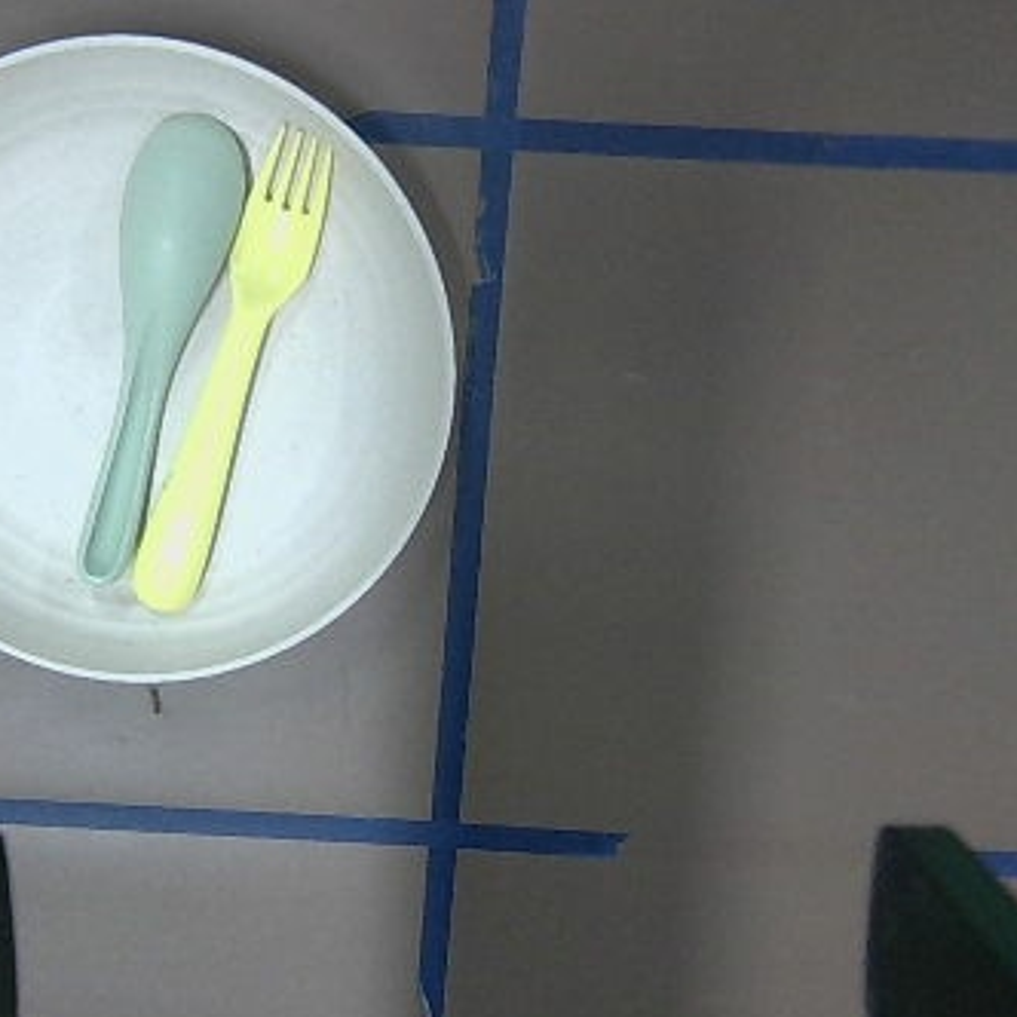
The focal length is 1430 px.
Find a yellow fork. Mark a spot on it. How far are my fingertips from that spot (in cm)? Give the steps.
Where the fingertips would meet: pixel (437, 867), depth ≈ 15.9 cm
Yellow fork: pixel (280, 234), depth ≈ 43.3 cm
Ahead = object depth − fingertip depth = 43.3 − 15.9 = 27.4 cm
Right of the fingertips ≈ -2.8 cm
Down from the fingertips ≈ -12.5 cm
Total distance = √(ahead² + right² + down²) = √(27.4² + (-2.8)² + (-12.5)²) = 30.2 cm
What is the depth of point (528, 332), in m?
0.450
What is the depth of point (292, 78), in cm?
43.4
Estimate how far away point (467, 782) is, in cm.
48.8
